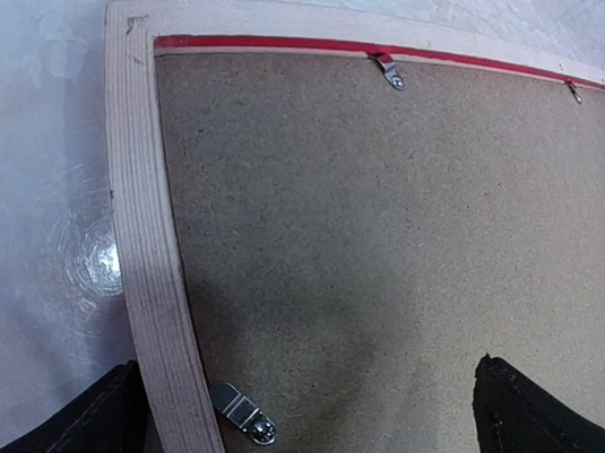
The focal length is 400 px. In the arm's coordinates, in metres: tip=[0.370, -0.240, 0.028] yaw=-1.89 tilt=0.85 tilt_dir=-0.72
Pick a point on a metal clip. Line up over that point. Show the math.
Metal clip: pixel (230, 402)
Going straight down, the gripper lands at: (291, 382)
Offset right in the picture ≈ -0.017 m
Offset up in the picture ≈ -0.005 m
Picture right, in the arm's axes = (cos(yaw), sin(yaw)) = (cos(-1.89), sin(-1.89)) = (-0.314, -0.949)
Picture up, in the arm's axes = (-sin(yaw), cos(yaw)) = (0.949, -0.314)
Move = offset right × picture right + offset up × picture up = -0.017 × (-0.314, -0.949) + (-0.005) × (0.949, -0.314) = (0.001, 0.018) m
New position = tip + move = (0.370, -0.240) + (0.001, 0.018) = (0.371, -0.222) m
Length of the move = √(0.001² + 0.018²) = 0.018 m
Lined up to begin with (within 0.02 m)? 0.018 < 0.02, so yes
